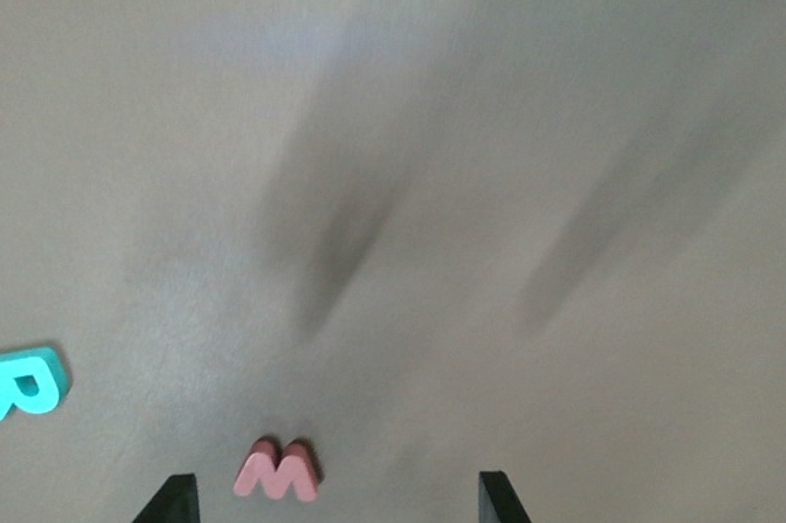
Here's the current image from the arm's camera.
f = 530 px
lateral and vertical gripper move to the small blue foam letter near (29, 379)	12.7 centimeters to the left; 1.9 centimeters up
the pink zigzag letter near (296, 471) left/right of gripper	left
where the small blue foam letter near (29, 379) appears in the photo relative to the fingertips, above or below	above
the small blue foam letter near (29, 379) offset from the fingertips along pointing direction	5.1 centimeters
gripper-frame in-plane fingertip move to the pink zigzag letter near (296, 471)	2.1 centimeters to the left; 2.2 centimeters down
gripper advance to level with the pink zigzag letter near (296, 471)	5.5 centimeters
